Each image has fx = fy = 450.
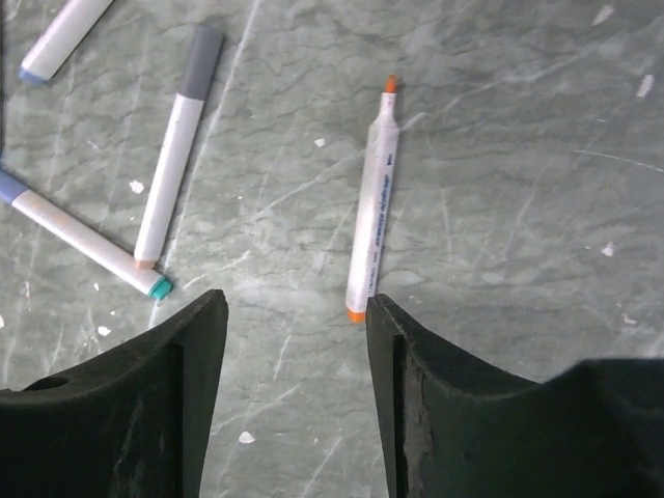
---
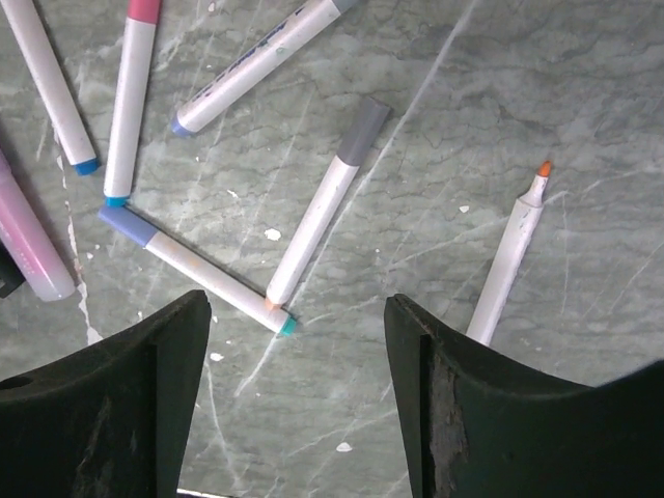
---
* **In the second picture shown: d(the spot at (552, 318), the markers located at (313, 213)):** 14.1 cm.
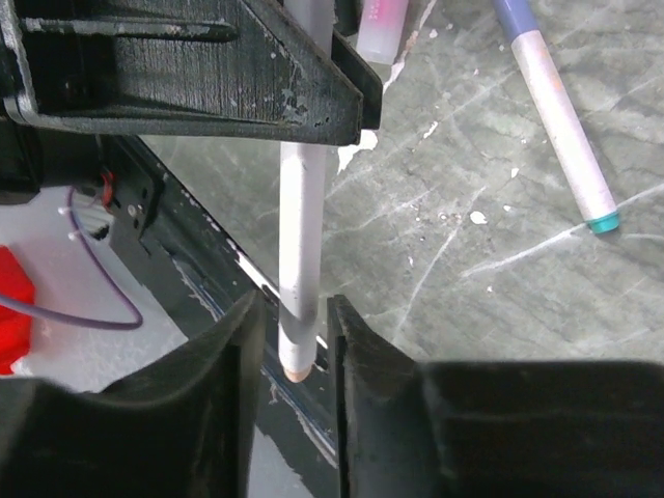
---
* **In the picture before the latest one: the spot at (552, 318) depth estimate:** 24.6 cm.
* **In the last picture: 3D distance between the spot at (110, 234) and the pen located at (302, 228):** 39.0 cm.
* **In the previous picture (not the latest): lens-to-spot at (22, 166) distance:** 23.5 cm.
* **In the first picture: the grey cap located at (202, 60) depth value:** 19.0 cm.
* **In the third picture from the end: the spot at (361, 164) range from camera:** 20.3 cm.
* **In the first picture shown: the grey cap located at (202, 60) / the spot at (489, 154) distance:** 12.9 cm.
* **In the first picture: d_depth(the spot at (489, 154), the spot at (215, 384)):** 6.4 cm.
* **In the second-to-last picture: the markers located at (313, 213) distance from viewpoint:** 22.3 cm.
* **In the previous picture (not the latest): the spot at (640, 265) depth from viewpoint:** 22.8 cm.
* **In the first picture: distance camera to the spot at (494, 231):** 20.4 cm.
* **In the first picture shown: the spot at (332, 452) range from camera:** 26.3 cm.
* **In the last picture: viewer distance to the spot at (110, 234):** 45.3 cm.
